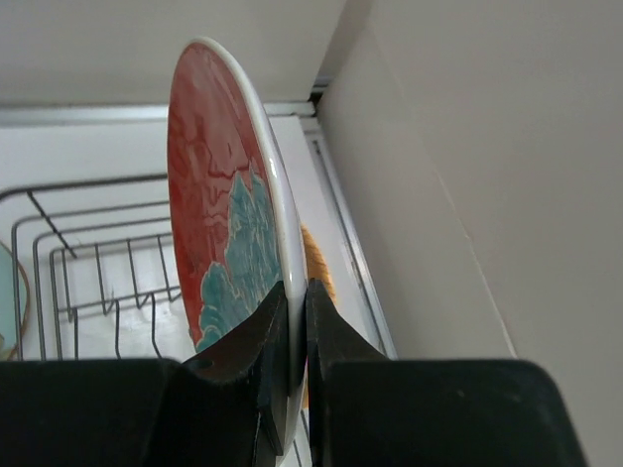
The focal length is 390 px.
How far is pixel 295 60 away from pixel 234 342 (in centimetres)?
51.8

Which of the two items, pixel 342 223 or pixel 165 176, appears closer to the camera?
pixel 165 176

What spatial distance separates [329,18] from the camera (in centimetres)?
48.6

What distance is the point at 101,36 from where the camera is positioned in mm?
422

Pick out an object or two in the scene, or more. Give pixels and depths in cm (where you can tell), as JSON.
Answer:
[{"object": "orange woven-look plate", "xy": [318, 266], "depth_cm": 29.5}, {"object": "black wire dish rack", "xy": [94, 264]}, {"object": "teal flower", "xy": [251, 242]}]

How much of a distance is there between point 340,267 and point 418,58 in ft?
0.847

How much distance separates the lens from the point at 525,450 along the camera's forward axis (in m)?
0.029

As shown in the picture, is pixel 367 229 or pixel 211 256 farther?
pixel 367 229

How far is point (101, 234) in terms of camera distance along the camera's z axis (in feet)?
1.385

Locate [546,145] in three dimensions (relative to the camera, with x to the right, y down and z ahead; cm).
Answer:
(18.2, -6.8, 30.0)

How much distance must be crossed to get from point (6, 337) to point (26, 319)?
0.021 meters

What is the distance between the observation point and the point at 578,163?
0.913 ft

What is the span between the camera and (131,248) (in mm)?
427

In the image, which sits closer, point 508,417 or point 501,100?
point 508,417

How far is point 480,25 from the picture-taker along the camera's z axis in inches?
13.16

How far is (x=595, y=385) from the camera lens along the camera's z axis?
29.0 cm

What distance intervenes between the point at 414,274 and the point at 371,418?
1.504 feet

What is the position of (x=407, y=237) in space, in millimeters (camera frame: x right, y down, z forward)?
(116, 5, 475)
